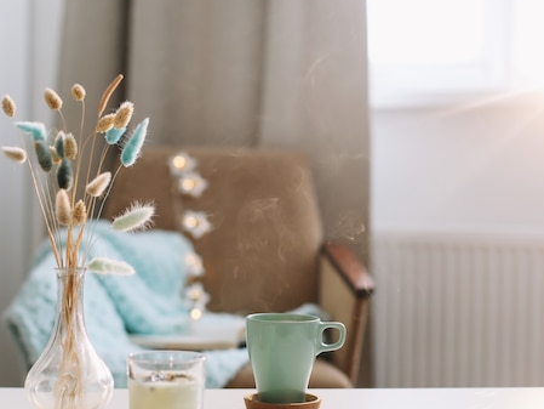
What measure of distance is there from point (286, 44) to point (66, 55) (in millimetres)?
513

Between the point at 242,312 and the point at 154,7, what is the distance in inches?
29.6

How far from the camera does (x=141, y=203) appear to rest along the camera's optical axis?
6.46ft

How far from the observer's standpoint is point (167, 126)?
87.4 inches

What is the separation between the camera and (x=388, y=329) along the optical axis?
2201 millimetres

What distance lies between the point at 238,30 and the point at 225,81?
0.12 metres

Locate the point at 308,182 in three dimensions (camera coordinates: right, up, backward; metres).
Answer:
(0.08, 0.05, -2.06)

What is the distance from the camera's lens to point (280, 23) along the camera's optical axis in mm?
2172

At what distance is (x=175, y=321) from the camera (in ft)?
5.82

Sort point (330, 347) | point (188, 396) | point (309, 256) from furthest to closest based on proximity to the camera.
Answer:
point (309, 256), point (330, 347), point (188, 396)

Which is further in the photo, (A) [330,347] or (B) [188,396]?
(A) [330,347]

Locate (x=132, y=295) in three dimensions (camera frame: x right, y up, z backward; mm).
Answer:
(-252, -164, -1698)

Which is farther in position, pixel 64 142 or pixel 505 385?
pixel 505 385

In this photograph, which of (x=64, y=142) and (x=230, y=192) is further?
(x=230, y=192)

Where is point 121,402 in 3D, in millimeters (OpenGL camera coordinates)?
(-146, -192, -910)

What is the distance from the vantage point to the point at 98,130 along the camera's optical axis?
32.3 inches

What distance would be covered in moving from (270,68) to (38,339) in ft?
3.34

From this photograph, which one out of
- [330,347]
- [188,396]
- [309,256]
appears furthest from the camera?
[309,256]

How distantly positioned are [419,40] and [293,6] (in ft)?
1.09

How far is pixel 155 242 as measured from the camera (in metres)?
1.86

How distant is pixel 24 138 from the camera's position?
213cm

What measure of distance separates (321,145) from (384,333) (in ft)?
1.51

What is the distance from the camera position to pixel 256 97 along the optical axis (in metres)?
2.20
